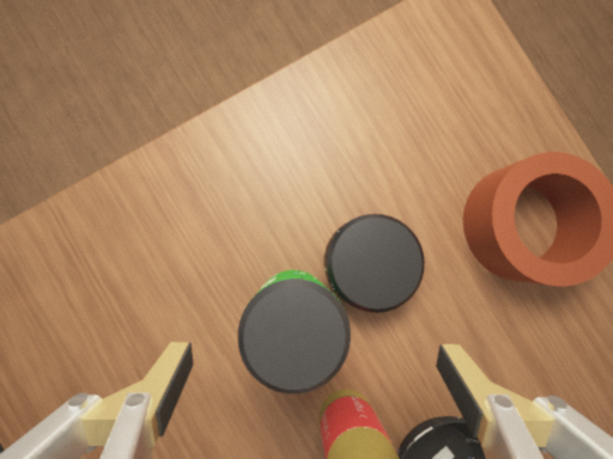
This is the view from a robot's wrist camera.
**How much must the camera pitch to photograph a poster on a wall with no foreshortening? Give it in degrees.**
85 degrees

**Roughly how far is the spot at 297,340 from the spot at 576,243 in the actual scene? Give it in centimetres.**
27.5 cm

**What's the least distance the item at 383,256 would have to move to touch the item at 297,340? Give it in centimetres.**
0.6 cm

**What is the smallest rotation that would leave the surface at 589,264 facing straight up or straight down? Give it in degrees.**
0 degrees

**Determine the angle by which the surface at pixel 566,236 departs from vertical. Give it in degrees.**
0 degrees

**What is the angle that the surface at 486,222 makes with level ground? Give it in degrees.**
89 degrees

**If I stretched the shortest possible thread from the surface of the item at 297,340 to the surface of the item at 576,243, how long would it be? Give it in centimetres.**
14.5 cm

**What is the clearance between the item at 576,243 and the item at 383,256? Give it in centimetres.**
5.6 cm

